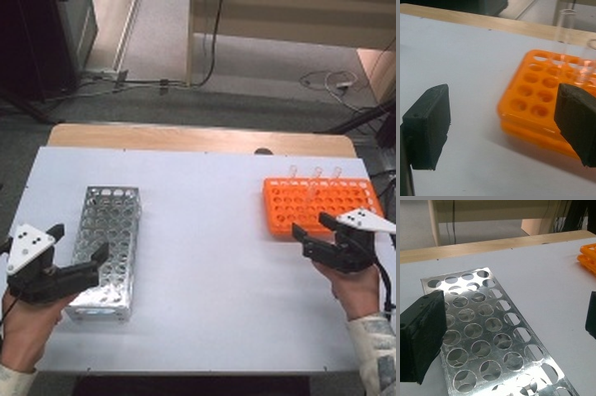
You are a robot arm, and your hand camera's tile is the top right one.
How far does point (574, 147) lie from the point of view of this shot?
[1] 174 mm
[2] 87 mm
[2]
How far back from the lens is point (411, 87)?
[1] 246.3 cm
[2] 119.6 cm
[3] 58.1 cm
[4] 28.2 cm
[4]
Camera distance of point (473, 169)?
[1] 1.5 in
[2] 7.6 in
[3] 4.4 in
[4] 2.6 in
[2]
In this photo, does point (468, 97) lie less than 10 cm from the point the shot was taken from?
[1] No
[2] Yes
[1]
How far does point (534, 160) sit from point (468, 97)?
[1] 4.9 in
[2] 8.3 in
[1]
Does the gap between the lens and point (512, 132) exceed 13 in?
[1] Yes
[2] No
[2]
